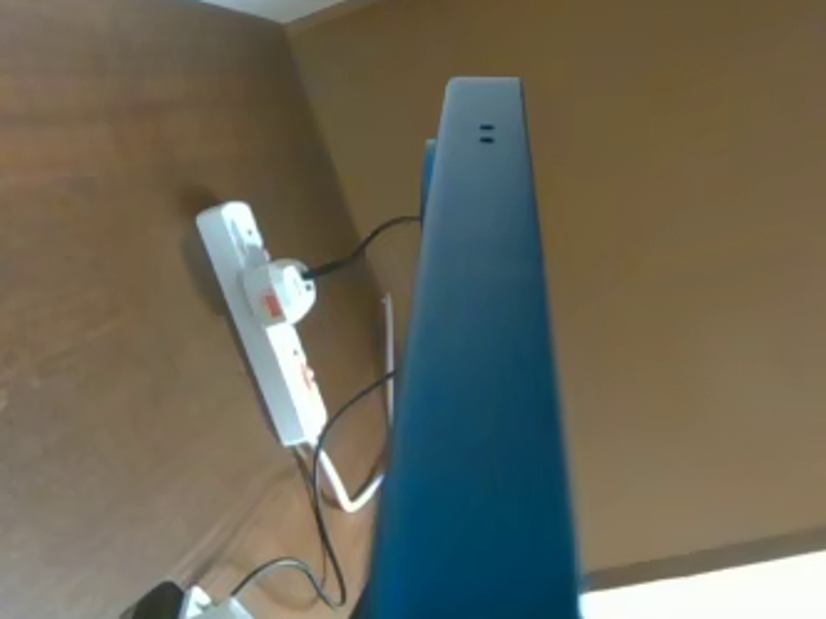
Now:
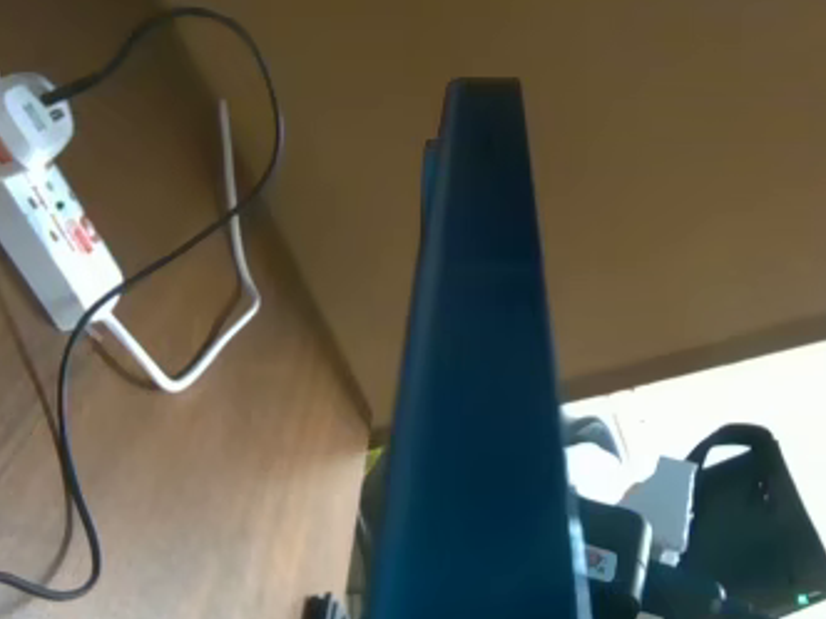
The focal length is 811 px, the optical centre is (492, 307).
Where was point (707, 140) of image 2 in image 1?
[788, 345]
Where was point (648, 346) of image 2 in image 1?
[737, 530]
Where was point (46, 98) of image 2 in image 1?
[303, 275]
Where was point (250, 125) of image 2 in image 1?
[406, 315]
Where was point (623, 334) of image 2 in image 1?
[714, 516]
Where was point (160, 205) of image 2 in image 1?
[345, 367]
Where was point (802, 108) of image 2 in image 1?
out of view
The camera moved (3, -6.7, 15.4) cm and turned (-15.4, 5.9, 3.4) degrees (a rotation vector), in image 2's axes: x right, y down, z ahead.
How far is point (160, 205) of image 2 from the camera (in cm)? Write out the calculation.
In image 1: (345, 367)
Lens distortion: small
Corrected for the turn = (345, 367) rotated by (15.4, -5.9, -3.4) degrees = (251, 157)
Parallax in x = 251 − 160 = 91 px
Pixels from centre = 251 − 492 = -241 px
Depth = (focal length × move right − pixels from centre × move ahead) / parallax = (811 × 3 − (-241) × 15.4) / 91 = (2433 − (-3711.4)) / 91 = 6144.4 / 91 = 67.5 cm
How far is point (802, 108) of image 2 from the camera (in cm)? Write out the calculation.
In image 1: out of view, so can't triangulate
Depth by eye ≈ 84.4 cm
